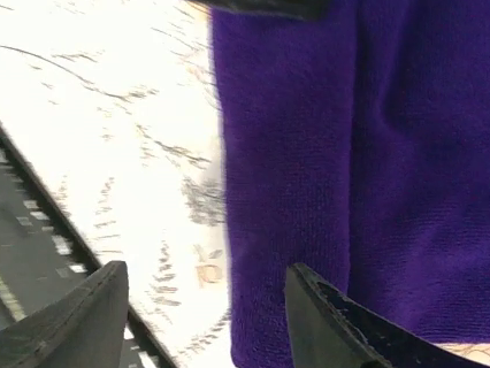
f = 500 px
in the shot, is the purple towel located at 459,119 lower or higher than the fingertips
The purple towel located at 459,119 is higher in the shot.
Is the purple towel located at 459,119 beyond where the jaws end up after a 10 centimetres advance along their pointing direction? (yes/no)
no
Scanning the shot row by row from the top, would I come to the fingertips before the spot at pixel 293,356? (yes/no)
Yes.
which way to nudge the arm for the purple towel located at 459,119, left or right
From what I can see, right.
